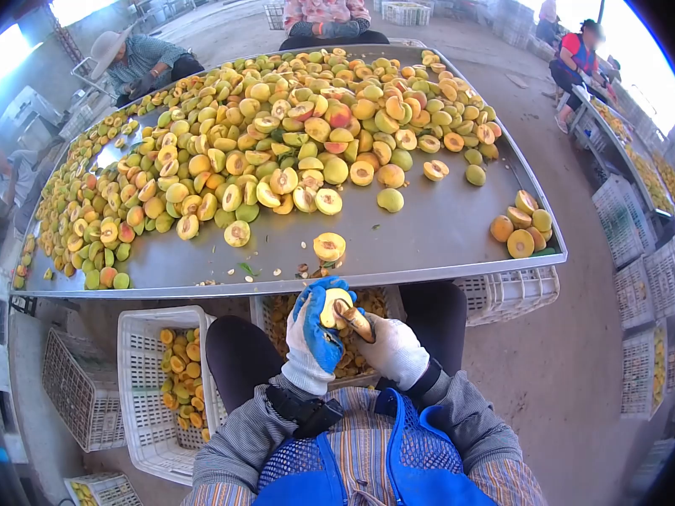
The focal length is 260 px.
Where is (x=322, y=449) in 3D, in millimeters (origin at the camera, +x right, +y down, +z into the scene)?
(-14, 218, 227)

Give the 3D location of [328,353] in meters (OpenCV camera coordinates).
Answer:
(-0.011, 0.125, 0.308)

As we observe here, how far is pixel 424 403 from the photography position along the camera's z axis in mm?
304

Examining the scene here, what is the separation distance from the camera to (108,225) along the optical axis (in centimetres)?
50.6

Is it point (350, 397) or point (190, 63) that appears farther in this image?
point (190, 63)

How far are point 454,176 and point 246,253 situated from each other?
0.547m

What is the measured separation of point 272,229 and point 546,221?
0.657 metres

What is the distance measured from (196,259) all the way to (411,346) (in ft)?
1.571

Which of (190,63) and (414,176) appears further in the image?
(190,63)

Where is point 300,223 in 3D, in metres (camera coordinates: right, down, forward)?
(-0.079, -0.064, 0.558)

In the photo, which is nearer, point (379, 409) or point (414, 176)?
point (379, 409)

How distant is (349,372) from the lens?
25.24 inches

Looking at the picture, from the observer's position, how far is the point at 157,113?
2.957ft

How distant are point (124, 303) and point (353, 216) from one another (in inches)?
42.84

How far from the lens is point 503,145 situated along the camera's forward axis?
2.090ft

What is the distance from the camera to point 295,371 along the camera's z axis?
0.289 meters

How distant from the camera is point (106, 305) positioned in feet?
2.895

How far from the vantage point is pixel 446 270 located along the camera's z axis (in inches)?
17.06

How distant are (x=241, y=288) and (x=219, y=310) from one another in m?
0.513

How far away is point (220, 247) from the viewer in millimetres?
538

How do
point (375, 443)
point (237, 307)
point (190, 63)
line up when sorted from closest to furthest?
point (375, 443)
point (237, 307)
point (190, 63)

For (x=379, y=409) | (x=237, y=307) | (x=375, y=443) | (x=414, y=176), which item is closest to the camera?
(x=375, y=443)

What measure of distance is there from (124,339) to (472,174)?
110.8 cm
